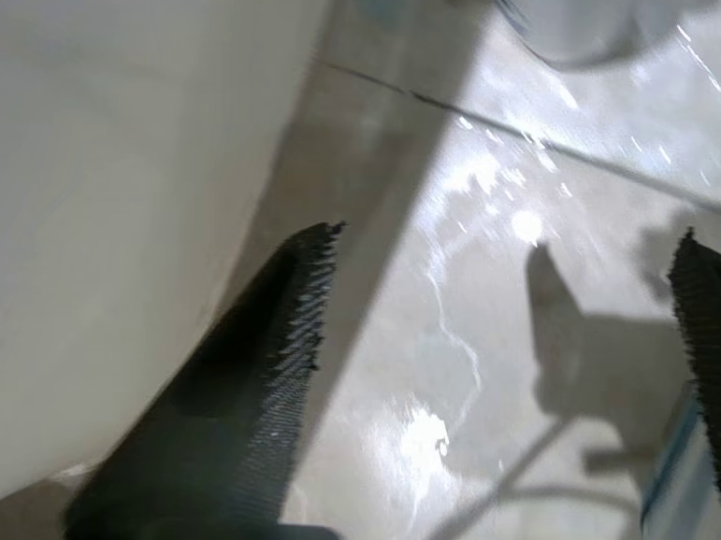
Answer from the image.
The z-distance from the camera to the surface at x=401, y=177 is 13 inches.
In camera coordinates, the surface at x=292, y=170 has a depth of 14 inches.
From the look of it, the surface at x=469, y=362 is 12 inches from the camera.
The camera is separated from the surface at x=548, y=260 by 12 inches.
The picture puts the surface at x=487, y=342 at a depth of 12 inches.
